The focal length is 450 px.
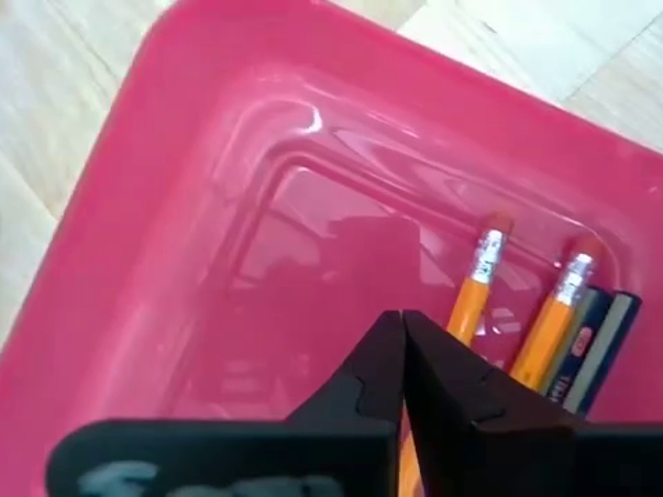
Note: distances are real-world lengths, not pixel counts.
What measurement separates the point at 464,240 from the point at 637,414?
66 millimetres

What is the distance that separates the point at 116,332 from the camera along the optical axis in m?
0.147

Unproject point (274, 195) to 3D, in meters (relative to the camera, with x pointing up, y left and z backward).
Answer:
(0.016, 0.017, -0.137)

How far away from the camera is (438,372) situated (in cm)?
7.3

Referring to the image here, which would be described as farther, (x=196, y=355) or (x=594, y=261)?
(x=196, y=355)

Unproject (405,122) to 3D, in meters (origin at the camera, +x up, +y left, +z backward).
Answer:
(0.037, -0.022, -0.130)

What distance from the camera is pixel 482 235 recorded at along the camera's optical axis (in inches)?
4.81

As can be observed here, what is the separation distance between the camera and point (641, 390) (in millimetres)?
115

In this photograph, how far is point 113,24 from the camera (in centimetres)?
15.3

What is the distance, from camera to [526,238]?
0.122m

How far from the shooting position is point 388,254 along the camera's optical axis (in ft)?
0.423

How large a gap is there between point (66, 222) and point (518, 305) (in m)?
0.145

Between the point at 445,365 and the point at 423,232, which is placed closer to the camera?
the point at 445,365

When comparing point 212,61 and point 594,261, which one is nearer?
point 594,261

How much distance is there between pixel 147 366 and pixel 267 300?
45 millimetres

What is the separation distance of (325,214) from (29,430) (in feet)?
0.402

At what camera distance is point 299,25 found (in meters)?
0.139
